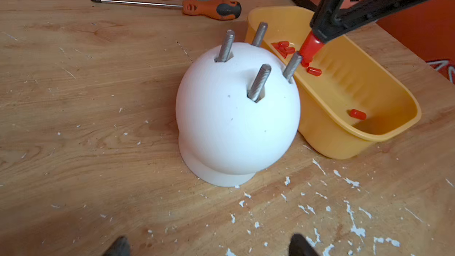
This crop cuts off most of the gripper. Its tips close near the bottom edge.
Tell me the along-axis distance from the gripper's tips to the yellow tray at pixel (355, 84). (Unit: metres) about 0.30 m
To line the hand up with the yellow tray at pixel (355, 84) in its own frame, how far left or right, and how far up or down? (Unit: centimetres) 23 cm right, 6 cm down
